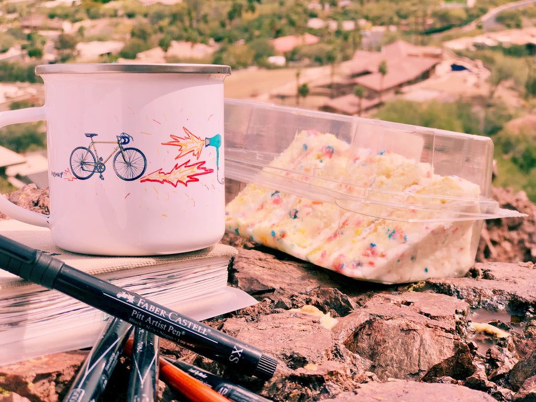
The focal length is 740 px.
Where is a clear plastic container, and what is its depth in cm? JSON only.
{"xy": [357, 191], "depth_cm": 38.6}
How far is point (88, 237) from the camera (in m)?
0.29
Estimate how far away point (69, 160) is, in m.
0.28
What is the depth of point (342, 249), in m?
0.38
